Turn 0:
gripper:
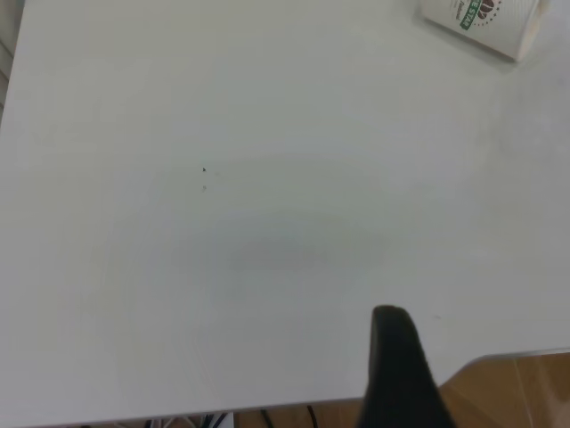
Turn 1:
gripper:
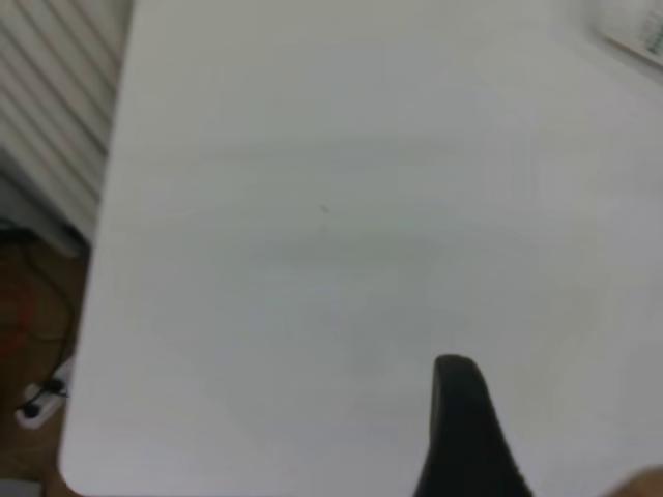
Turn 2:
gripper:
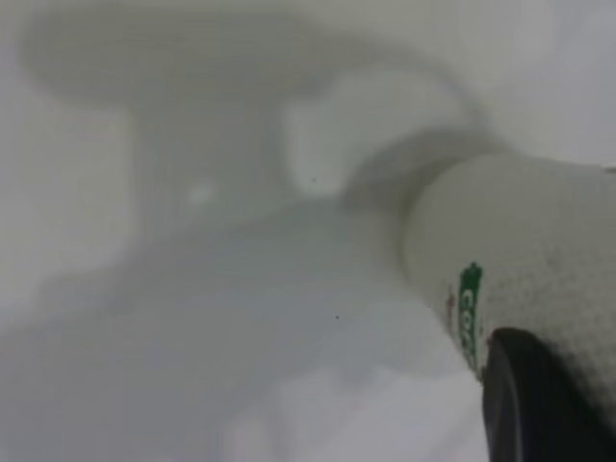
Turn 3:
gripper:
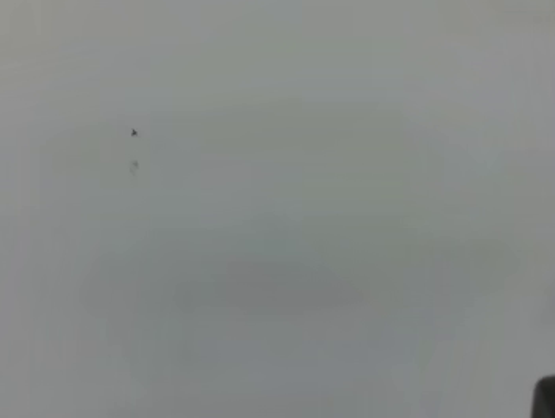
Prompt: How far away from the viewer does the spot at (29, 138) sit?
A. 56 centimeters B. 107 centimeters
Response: A. 56 centimeters

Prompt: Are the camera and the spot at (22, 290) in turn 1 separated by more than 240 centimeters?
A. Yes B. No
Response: B. No

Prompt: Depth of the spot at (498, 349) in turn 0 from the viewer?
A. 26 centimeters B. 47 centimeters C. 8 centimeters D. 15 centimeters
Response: B. 47 centimeters

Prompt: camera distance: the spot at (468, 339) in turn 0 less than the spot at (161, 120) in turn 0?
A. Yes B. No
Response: A. Yes

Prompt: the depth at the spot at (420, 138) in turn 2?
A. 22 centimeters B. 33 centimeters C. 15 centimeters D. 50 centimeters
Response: A. 22 centimeters

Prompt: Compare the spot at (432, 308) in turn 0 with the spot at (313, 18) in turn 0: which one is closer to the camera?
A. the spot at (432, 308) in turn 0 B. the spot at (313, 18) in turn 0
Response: A. the spot at (432, 308) in turn 0

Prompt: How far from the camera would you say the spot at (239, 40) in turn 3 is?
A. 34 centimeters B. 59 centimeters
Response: B. 59 centimeters

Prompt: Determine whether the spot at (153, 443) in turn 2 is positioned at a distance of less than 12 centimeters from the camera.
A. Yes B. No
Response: B. No

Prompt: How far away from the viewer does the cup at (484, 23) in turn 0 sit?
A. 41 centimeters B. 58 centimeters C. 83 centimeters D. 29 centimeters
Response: B. 58 centimeters

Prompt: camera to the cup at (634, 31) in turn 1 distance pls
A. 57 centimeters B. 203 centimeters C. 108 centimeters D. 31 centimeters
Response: A. 57 centimeters

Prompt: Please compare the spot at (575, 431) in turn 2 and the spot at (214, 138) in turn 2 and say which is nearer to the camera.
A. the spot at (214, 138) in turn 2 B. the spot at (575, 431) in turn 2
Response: B. the spot at (575, 431) in turn 2

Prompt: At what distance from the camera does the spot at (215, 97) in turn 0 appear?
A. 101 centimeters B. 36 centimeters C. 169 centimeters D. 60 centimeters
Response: D. 60 centimeters

